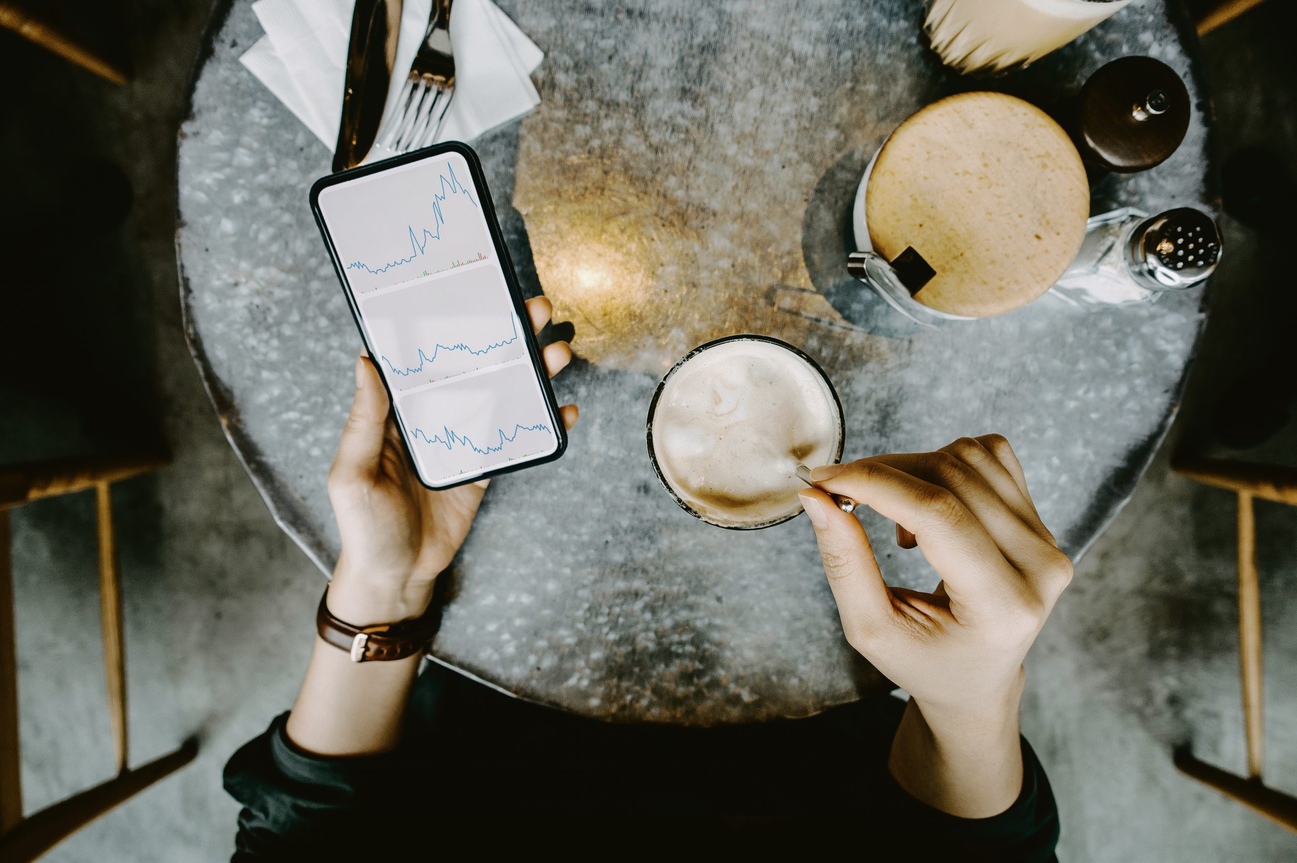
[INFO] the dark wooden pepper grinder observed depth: 33 centimeters.
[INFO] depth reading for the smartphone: 34 centimeters.
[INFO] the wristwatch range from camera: 38 centimeters.
